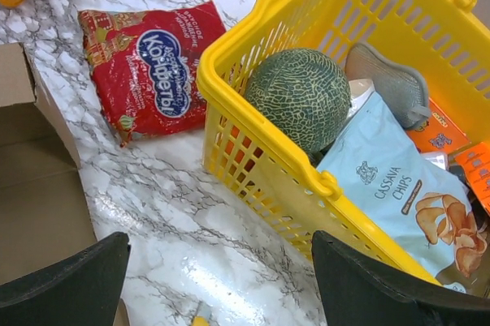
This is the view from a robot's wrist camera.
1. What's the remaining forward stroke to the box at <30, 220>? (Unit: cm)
16.4 cm or so.
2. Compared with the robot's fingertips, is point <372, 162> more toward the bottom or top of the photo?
Point <372, 162> is closer to the top edge than the robot's fingertips.
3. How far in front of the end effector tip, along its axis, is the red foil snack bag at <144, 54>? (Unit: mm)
360 mm ahead.
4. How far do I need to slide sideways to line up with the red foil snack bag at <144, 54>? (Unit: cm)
11.5 cm left or so.
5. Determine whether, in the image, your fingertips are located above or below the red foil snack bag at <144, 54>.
The fingertips appear below the red foil snack bag at <144, 54> in the image.
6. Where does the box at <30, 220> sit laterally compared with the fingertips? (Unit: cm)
25.8 cm left, approximately.
